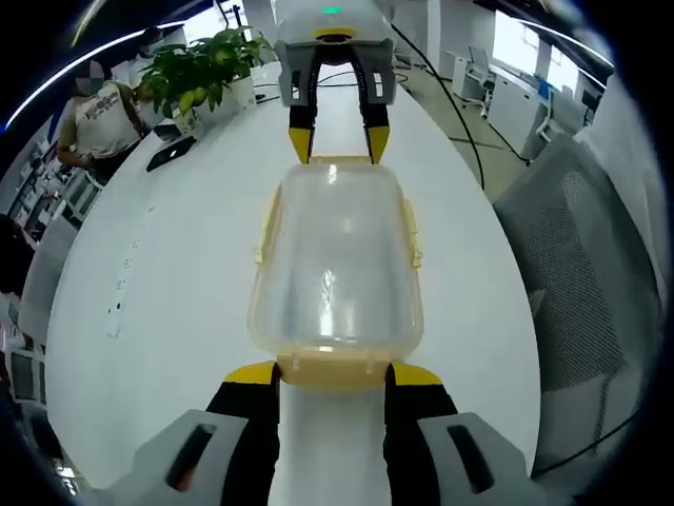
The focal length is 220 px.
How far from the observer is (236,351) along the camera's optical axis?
0.197 metres

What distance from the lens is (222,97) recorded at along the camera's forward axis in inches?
16.84

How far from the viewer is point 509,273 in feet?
0.685

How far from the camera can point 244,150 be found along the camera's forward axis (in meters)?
0.379

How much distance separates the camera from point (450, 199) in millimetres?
270

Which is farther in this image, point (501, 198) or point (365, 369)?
point (501, 198)

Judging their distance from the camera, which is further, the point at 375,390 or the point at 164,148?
the point at 164,148

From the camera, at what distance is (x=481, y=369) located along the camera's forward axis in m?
0.164

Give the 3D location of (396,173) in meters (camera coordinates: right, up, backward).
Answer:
(0.094, 0.130, -0.301)

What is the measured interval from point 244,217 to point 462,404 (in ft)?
1.104

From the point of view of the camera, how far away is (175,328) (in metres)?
0.211

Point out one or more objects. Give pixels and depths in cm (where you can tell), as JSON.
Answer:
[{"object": "white table", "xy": [158, 285], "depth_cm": 24.4}, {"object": "person", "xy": [100, 111]}, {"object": "end latch", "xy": [335, 368], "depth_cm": 11.1}, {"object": "potted plant", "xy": [200, 74]}, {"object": "grey mesh chair", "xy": [579, 242]}, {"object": "clear plastic container", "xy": [335, 253]}]

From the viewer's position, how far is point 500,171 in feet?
4.877

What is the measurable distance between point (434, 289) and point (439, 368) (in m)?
0.081

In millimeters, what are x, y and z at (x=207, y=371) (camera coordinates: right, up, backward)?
(-130, -115, -186)

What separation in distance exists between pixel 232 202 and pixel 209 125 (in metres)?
0.427

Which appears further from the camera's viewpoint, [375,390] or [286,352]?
[375,390]

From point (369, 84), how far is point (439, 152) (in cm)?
24.5
